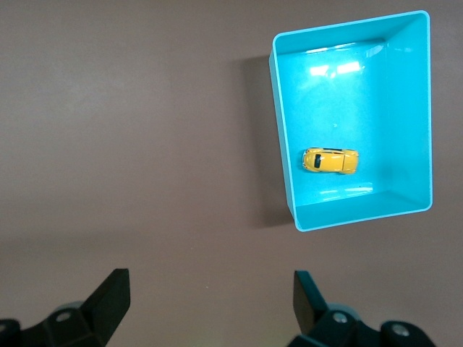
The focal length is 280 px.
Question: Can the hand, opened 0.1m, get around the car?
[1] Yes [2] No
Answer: 1

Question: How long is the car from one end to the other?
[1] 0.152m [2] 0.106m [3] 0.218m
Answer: 2

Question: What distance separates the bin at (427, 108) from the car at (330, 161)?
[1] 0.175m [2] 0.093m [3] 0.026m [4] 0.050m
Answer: 1

